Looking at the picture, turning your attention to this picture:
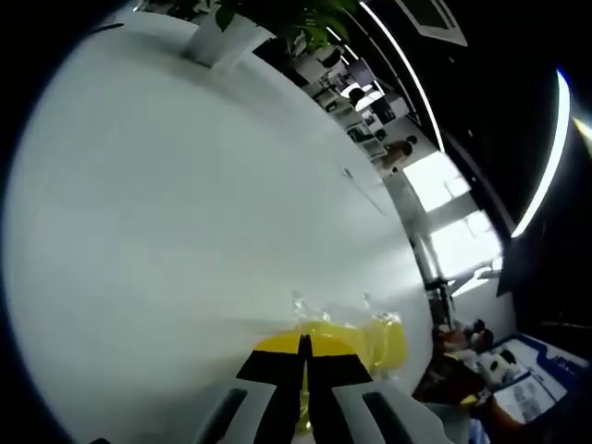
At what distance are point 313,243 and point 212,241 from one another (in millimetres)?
130

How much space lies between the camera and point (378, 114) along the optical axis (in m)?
2.881

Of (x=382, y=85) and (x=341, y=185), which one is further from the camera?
(x=382, y=85)

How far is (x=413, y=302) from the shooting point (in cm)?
54.5

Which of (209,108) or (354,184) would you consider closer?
(209,108)

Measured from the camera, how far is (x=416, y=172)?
4.620m

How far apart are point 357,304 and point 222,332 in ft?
0.653

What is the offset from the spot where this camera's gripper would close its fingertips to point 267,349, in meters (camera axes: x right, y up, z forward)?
(-0.016, -0.002, -0.040)

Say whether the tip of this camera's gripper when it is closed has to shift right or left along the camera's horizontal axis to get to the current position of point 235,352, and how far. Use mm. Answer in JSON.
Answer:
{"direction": "left", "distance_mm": 46}

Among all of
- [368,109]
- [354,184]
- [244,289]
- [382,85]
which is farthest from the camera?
[382,85]

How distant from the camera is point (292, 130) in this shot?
14.19 inches

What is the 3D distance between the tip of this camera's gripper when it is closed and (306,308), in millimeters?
59

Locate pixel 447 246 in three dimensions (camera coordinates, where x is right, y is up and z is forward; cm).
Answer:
(336.0, -13.0, 379.1)

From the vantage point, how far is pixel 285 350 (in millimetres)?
83

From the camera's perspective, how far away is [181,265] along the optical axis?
0.362ft

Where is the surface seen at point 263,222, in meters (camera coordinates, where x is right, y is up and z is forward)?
(-0.042, 0.018, 0.188)

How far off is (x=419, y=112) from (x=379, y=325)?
629.1 centimetres

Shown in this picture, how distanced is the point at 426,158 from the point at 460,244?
102.11 inches

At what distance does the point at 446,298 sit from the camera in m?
0.836

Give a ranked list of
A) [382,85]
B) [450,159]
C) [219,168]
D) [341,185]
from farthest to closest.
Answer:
[382,85]
[450,159]
[341,185]
[219,168]

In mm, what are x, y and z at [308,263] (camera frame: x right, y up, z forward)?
(3, -24, 216)

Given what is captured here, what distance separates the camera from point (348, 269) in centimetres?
28.1

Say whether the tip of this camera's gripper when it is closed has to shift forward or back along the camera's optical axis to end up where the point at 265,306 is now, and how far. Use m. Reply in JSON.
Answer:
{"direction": "forward", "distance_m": 0.026}

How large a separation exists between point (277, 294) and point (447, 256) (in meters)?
4.915

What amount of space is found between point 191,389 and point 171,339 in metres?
0.034

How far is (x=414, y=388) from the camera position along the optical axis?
1.059 feet

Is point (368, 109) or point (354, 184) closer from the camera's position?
point (354, 184)
